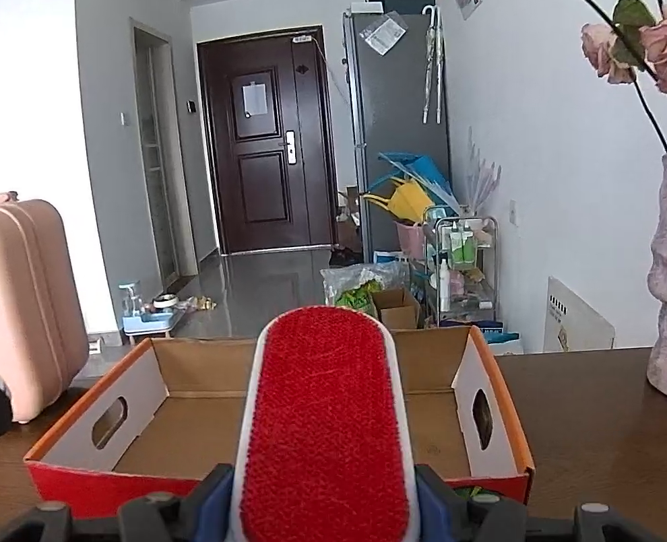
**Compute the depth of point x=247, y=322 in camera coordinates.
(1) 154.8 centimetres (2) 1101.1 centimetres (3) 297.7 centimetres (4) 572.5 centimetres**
(3)

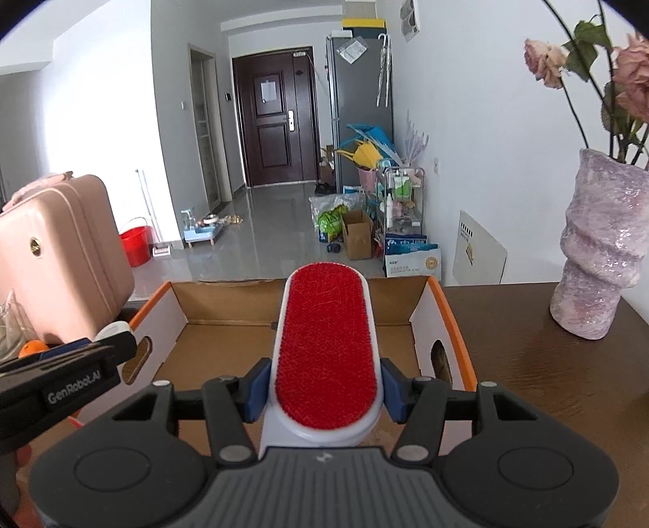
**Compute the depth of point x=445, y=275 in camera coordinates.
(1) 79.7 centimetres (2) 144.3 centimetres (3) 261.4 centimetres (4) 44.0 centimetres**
(2)

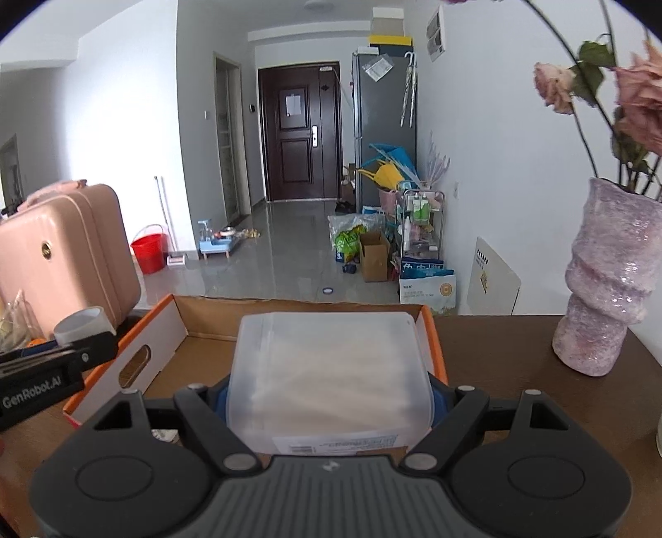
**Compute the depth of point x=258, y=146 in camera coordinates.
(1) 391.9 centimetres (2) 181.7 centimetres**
(1)

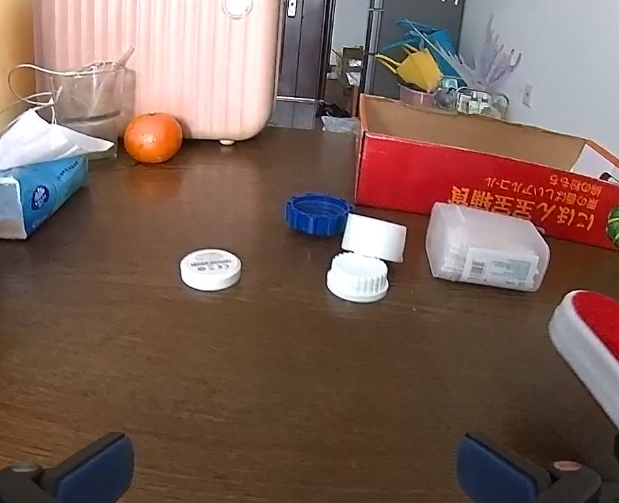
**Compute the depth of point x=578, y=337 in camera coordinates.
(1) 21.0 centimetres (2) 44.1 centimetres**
(1)

